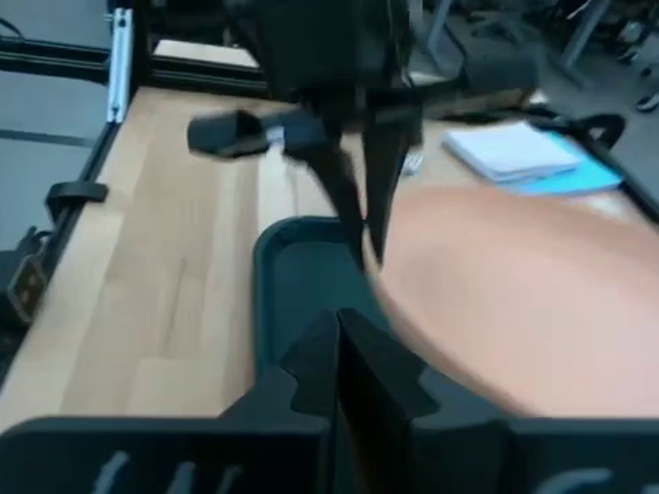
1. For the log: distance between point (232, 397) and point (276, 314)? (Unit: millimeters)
Close to 85 millimeters.
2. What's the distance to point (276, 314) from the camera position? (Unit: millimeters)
About 391 millimeters from the camera.
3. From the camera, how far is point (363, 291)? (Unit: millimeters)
Close to 434 millimeters.
